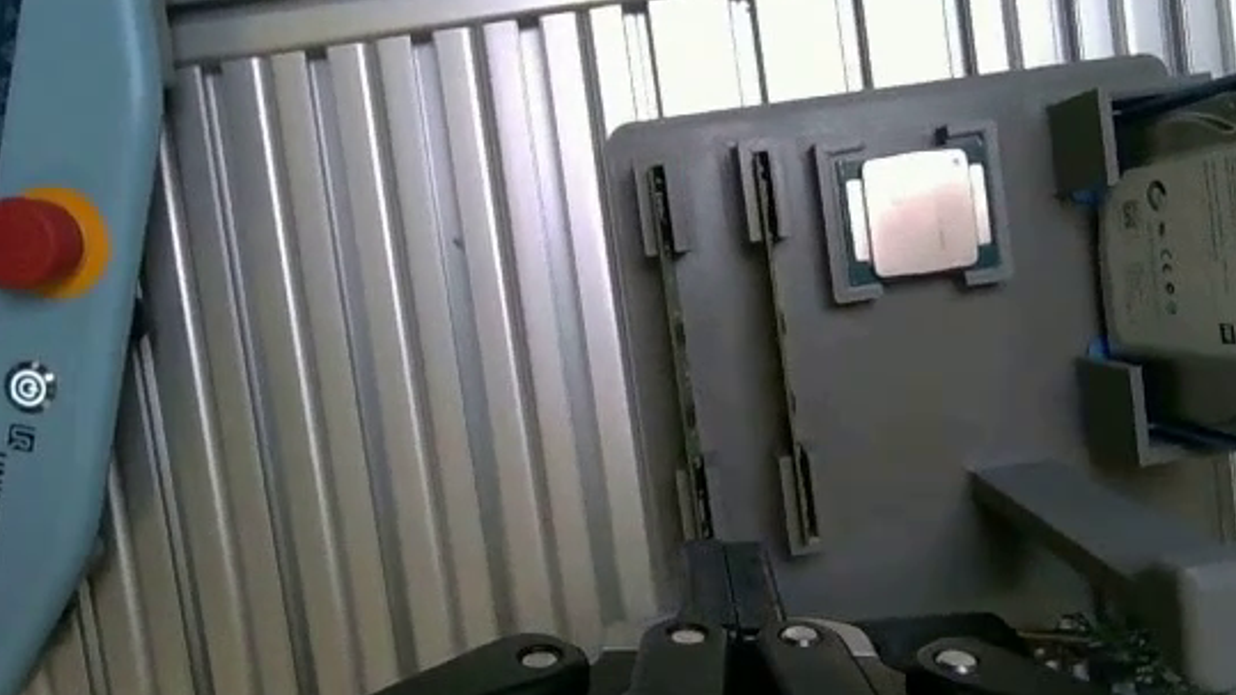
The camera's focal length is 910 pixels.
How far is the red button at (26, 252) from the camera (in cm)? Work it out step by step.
True size ≈ 2.8 cm
Opposite edges: (26, 198), (26, 290)
Size in the image = 290 − 198 = 92 px
Distance = focal length × true size / size in the image = 910 × 2.8 / 92 = 27.7 cm
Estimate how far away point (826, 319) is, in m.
0.33
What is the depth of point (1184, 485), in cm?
33.7
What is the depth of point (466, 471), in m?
0.34
